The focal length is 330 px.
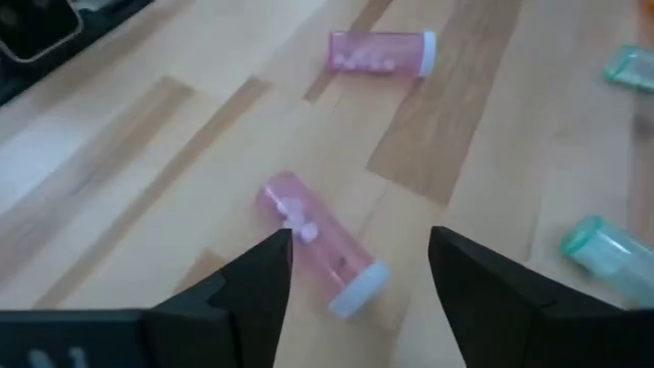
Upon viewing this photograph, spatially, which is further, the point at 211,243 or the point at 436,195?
the point at 436,195

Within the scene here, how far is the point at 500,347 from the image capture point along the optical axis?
0.224ft

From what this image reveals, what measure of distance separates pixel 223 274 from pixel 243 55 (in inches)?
6.77

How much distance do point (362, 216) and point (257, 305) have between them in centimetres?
9.3

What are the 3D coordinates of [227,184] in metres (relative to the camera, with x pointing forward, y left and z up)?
(0.161, 0.051, 0.001)

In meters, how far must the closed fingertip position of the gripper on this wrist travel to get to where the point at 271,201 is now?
0.05

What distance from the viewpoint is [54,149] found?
6.42 inches

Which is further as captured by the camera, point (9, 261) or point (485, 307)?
point (9, 261)

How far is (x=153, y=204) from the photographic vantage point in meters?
0.15

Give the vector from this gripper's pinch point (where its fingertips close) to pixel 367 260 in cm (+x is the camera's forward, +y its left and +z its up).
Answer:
(2.7, -0.4, -1.2)

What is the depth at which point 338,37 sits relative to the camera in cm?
19.6

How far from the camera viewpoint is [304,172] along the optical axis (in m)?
0.17

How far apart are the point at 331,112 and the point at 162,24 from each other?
0.434ft

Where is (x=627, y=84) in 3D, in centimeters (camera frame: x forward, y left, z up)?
(22.0, -20.0, 6.9)

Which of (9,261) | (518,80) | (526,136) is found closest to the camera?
(9,261)

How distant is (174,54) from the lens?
0.666 feet

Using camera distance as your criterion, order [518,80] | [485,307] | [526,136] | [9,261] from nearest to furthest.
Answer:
[485,307]
[9,261]
[526,136]
[518,80]

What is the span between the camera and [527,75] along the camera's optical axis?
219 mm

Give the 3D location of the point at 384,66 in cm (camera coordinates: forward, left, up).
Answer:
(20.3, -3.3, 7.3)

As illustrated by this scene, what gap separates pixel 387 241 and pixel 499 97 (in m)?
0.13

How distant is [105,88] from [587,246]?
0.851 feet

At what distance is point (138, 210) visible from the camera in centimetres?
15.1

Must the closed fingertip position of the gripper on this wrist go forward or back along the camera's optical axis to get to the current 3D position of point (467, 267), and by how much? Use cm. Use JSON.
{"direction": "back", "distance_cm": 2.9}

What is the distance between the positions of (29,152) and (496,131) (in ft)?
0.81

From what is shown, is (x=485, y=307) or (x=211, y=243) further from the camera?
(x=211, y=243)

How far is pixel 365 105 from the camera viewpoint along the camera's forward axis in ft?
0.64

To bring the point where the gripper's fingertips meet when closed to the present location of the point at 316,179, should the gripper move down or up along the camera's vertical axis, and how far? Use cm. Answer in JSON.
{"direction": "up", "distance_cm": 2.2}
